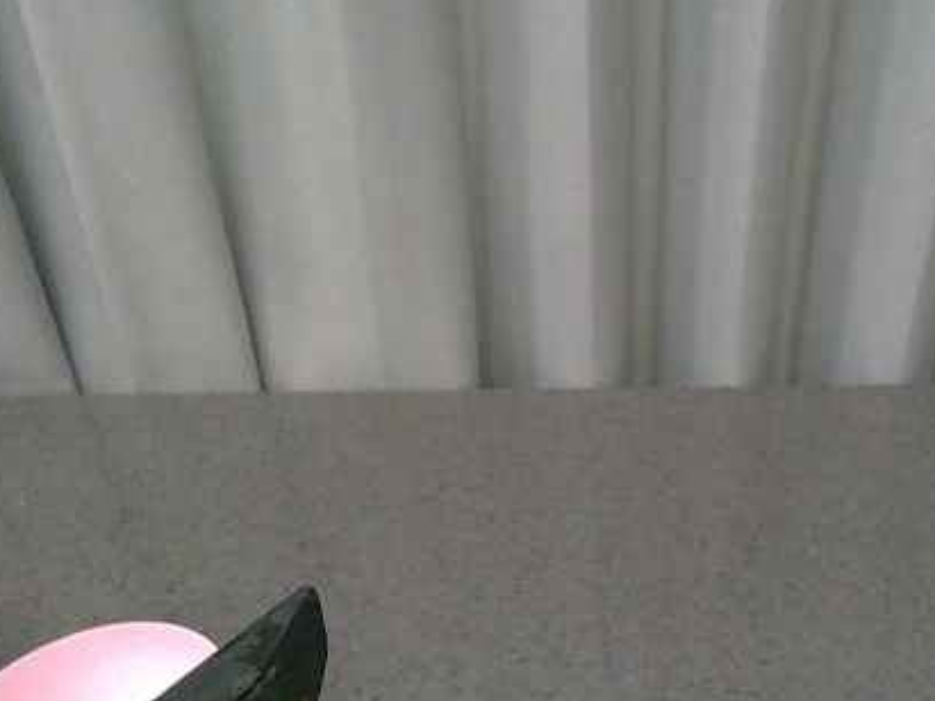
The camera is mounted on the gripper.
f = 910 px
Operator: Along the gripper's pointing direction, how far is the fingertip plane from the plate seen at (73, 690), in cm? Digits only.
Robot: 22.3
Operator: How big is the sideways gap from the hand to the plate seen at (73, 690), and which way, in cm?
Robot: 25.9 left
